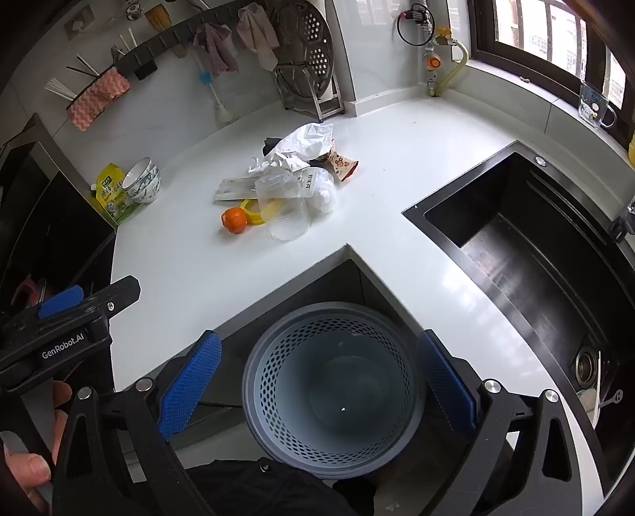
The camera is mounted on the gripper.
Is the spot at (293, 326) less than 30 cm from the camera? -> No
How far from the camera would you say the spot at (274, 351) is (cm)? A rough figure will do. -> About 39 cm
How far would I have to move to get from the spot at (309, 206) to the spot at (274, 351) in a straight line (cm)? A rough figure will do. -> About 25 cm
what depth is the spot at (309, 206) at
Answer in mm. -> About 389 mm
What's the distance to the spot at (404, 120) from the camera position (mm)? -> About 490 mm
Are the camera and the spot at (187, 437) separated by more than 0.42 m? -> Yes
